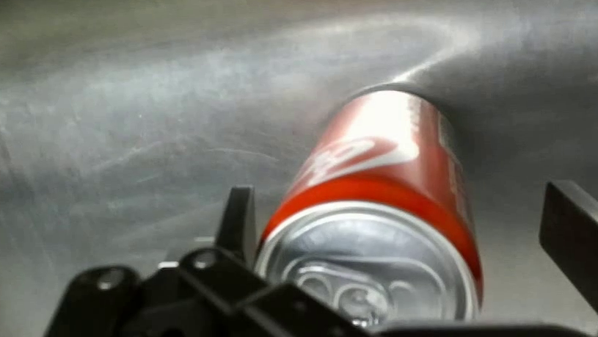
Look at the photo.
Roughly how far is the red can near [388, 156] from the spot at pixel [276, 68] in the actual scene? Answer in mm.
84

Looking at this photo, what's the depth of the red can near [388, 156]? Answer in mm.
141

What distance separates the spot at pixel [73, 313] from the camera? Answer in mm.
99

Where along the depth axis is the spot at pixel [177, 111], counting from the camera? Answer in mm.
223

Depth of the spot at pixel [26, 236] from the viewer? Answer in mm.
255

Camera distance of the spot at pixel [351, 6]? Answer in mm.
196

